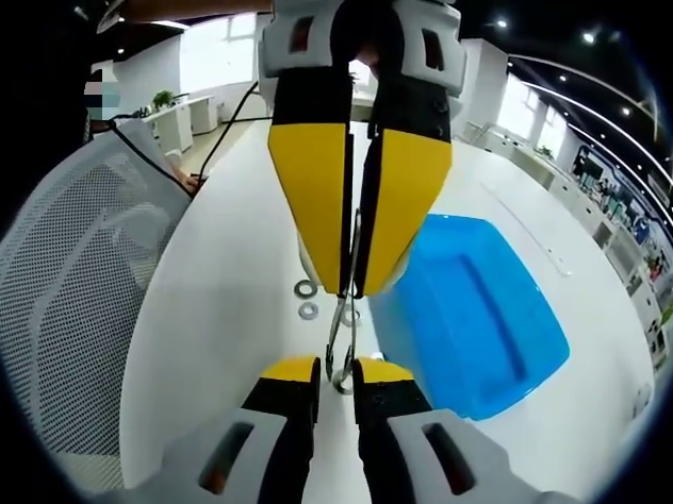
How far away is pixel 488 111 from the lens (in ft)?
9.562

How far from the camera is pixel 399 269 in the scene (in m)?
0.064

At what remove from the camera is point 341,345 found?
152 millimetres

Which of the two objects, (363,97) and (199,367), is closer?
(199,367)

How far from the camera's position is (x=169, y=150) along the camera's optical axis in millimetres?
2533

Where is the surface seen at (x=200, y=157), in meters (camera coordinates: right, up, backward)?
(-1.773, 1.239, -2.378)

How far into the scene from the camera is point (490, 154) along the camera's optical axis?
78.9 cm

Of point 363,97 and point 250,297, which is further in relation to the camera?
point 363,97

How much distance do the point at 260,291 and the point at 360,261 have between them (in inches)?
5.40

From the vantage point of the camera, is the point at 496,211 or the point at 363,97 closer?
the point at 496,211

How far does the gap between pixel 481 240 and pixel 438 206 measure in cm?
12.4

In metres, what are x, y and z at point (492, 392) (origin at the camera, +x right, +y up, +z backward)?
(0.122, -0.110, -0.119)

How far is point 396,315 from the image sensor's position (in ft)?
0.570

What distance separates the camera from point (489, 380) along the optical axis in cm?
12.8

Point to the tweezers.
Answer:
[345, 317]

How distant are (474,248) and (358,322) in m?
0.157

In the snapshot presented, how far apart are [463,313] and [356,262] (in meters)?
0.163

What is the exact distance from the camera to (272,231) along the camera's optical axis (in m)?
0.235
